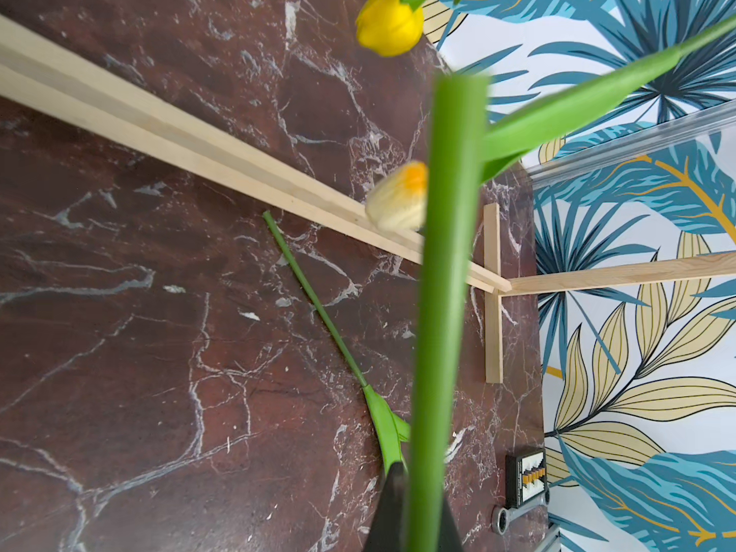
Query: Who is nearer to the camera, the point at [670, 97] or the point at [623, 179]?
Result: point at [670, 97]
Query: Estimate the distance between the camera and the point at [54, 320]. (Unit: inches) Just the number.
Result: 7.4
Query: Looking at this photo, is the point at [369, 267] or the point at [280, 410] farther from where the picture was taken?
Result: point at [369, 267]
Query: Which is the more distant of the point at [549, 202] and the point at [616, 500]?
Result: point at [549, 202]
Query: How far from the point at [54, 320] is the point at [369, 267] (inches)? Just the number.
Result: 8.9
